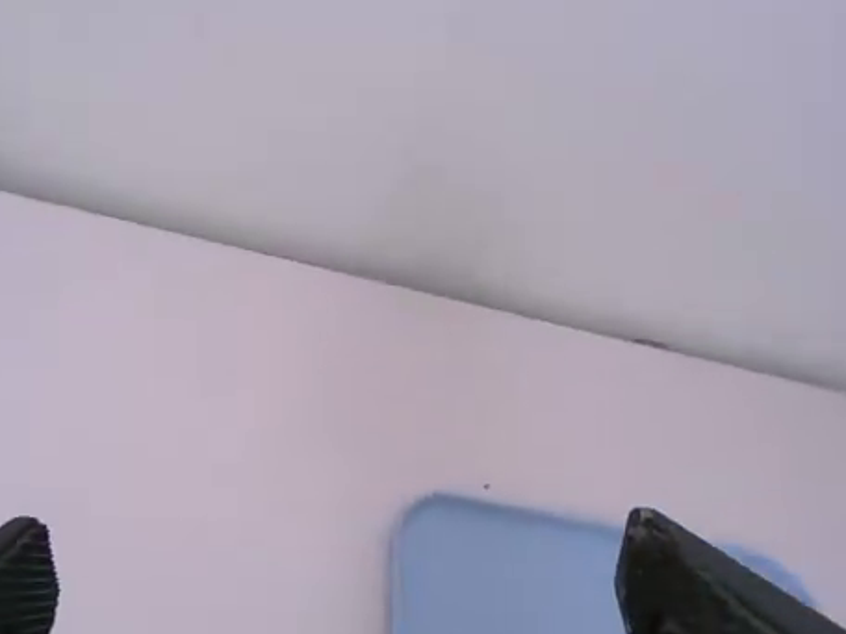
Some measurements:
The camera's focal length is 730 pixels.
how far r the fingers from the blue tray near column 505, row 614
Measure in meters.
0.343

